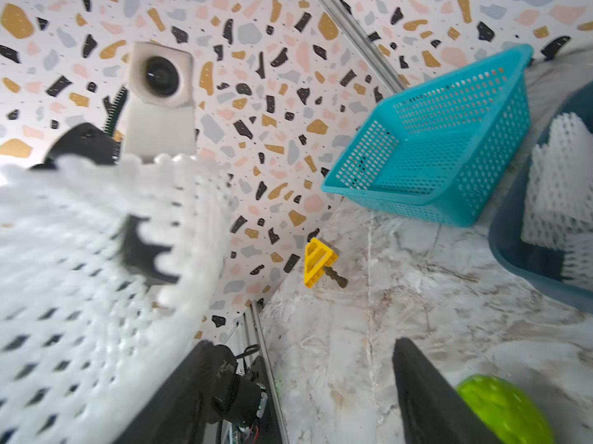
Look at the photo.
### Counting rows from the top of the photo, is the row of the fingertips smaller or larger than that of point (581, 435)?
Smaller.

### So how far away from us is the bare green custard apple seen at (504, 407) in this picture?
8.0 inches.

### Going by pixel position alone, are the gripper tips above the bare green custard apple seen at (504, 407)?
Yes.

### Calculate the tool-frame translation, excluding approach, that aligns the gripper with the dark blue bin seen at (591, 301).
8.5 inches to the right, then 2.9 inches down.

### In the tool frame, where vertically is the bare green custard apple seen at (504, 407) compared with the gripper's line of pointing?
5.3 inches down.

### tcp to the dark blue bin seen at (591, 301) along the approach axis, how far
3.7 inches.

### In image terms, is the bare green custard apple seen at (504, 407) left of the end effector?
No.

